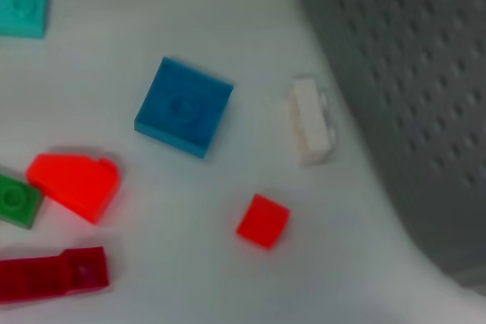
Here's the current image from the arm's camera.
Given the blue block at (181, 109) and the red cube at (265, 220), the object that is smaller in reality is the red cube.
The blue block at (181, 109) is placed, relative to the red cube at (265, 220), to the left in this shot.
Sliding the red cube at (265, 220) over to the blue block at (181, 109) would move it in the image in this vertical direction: up.
